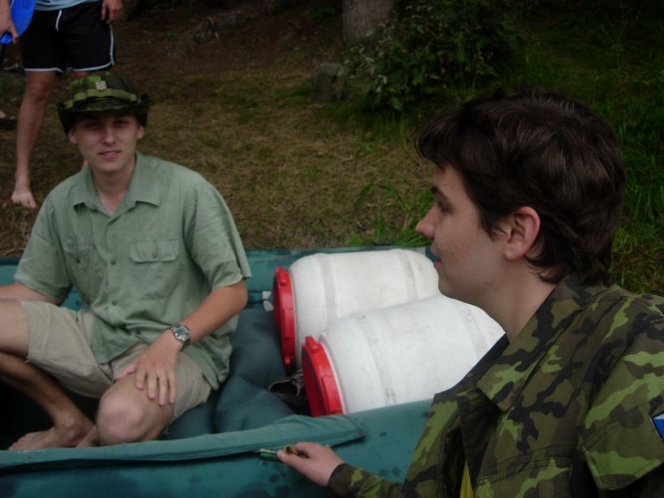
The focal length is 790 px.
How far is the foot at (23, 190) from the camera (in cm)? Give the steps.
Edges: (24, 175), (24, 207)
Physical size ≈ 15.0 cm
Apparent size = 207 − 175 = 32 px
Depth = focal length × physical size / apparent size = 790 × 15.0 / 32 = 370.3 cm
